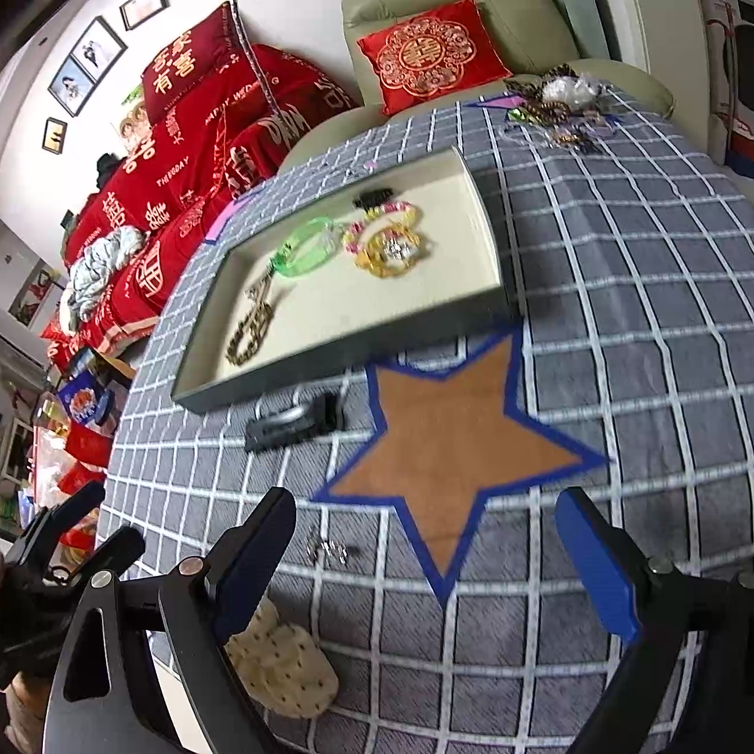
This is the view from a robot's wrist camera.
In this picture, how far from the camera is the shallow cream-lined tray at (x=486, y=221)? It's about 21.7 cm away.
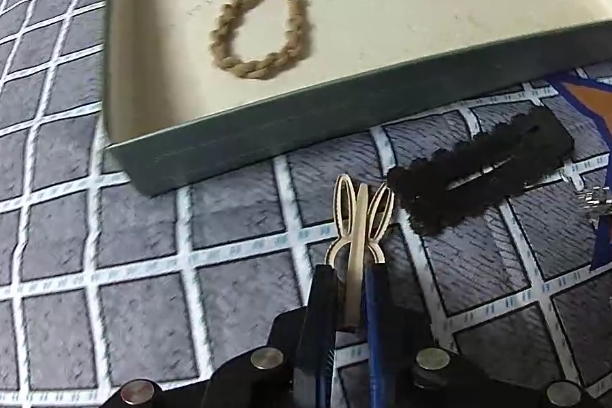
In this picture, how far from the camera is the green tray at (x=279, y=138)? It's about 14.8 cm away.
